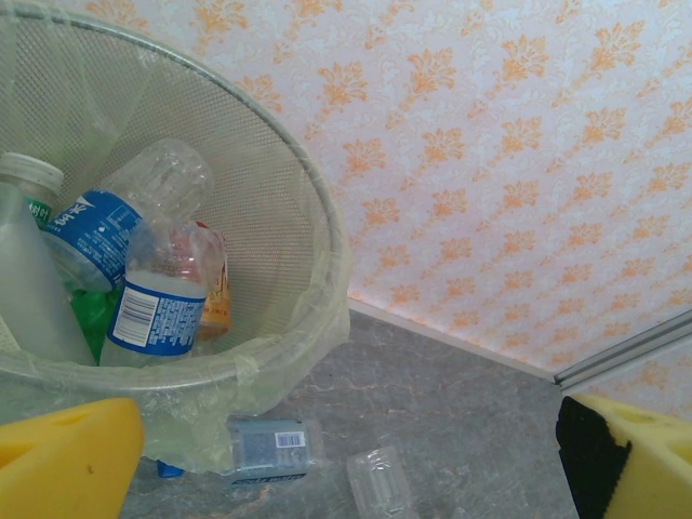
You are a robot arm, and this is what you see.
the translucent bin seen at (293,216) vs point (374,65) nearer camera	the translucent bin seen at (293,216)
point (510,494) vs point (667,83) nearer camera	point (667,83)
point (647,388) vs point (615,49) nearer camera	point (615,49)
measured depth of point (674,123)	49.6cm
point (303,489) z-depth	46.8cm
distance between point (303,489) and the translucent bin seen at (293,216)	31.6cm
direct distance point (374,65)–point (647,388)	80.3cm
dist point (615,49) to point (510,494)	60.5cm
